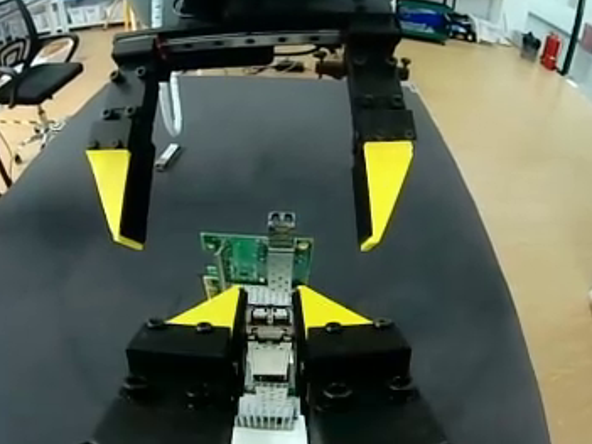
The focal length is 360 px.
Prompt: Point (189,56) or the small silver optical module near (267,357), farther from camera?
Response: point (189,56)

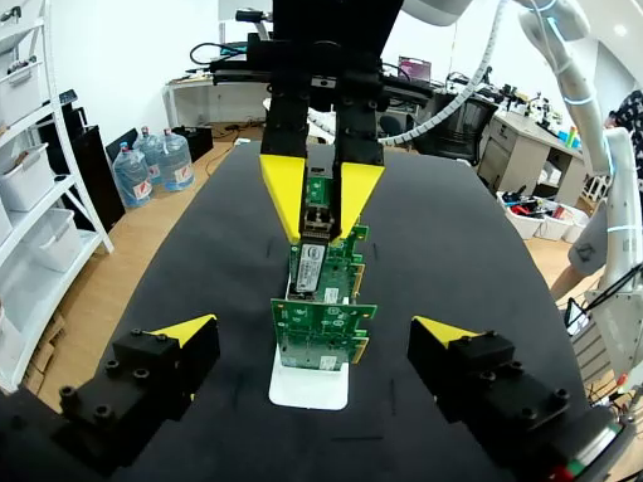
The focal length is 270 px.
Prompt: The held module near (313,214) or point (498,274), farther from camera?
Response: point (498,274)

